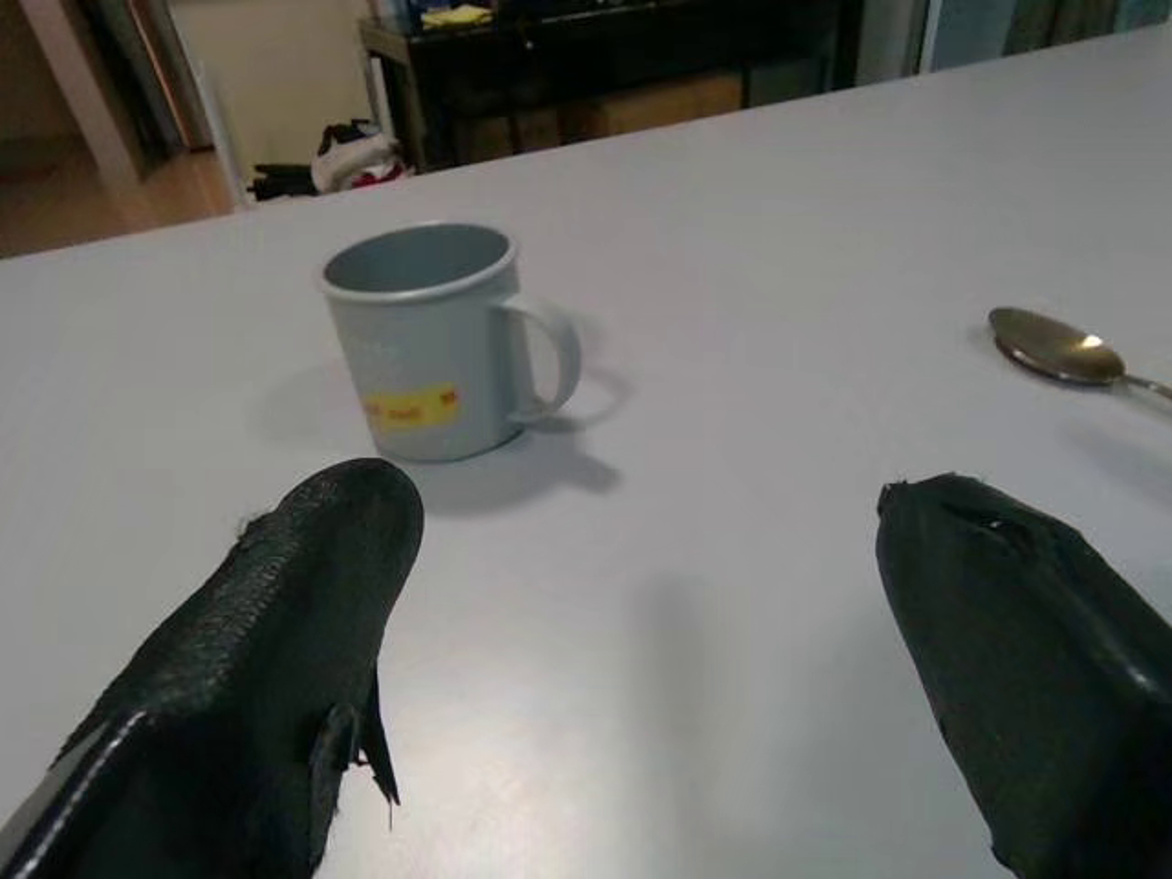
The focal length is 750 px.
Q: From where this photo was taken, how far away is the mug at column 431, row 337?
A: Somewhere near 268 millimeters.
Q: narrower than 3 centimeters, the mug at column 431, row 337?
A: no
